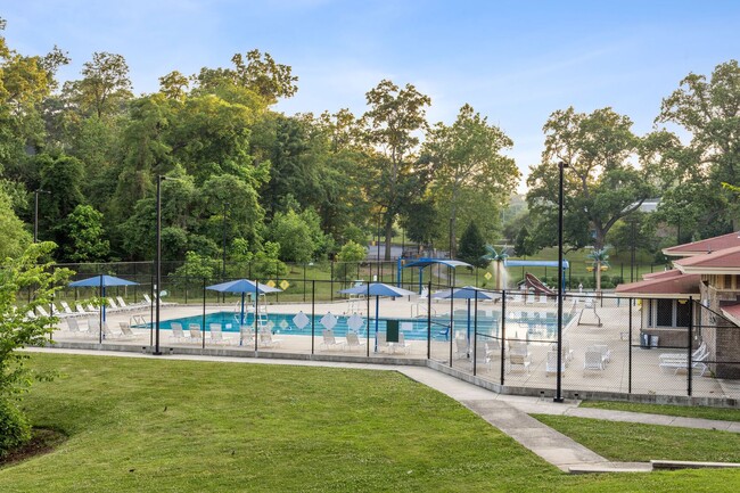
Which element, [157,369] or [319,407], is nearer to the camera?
[319,407]

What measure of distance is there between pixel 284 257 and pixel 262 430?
48.3 metres

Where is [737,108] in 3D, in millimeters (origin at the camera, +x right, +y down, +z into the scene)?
(31527, -11829, 66750)

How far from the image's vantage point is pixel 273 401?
18969mm

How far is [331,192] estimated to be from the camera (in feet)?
255

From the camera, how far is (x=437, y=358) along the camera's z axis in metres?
24.9

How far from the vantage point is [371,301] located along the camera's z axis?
47812 millimetres

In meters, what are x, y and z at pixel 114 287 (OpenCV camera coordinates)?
(-14.25, 2.29, 43.34)

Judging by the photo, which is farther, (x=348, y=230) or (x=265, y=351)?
(x=348, y=230)

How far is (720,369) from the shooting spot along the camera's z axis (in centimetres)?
2188

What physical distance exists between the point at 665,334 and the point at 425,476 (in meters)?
18.4

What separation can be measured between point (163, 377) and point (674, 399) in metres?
13.7

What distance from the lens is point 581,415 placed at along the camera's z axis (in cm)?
1758

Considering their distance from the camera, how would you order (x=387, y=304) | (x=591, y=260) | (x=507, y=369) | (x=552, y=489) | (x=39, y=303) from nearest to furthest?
(x=552, y=489) < (x=39, y=303) < (x=507, y=369) < (x=387, y=304) < (x=591, y=260)

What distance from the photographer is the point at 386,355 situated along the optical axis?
25703 mm

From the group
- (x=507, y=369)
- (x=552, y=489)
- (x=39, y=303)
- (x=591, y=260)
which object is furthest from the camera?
(x=591, y=260)

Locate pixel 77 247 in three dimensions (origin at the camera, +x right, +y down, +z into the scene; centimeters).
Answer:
(-2172, 8, 5781)

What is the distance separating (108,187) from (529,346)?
1732 inches

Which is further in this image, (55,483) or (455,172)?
(455,172)

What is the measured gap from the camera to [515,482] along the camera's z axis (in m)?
12.5

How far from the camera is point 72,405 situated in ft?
63.6

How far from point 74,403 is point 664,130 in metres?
62.8

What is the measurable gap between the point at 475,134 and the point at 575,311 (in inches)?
1417
